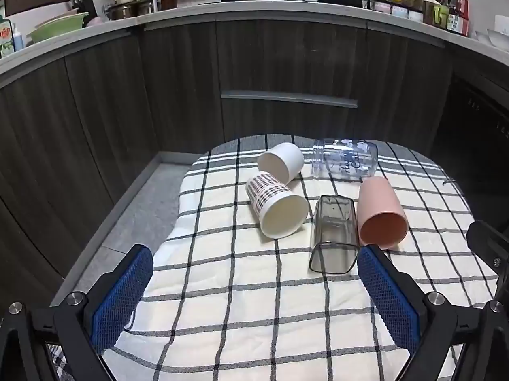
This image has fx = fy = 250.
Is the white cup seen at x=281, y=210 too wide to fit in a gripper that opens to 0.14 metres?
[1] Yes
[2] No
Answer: 2
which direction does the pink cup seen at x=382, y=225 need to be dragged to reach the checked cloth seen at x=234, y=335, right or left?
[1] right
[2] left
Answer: 2
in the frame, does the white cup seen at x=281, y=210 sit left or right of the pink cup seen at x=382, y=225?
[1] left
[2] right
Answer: 1
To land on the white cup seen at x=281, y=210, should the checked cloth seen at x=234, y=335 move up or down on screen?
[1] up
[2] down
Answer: 1
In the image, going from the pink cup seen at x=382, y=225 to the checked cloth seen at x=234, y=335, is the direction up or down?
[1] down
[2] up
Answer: 1
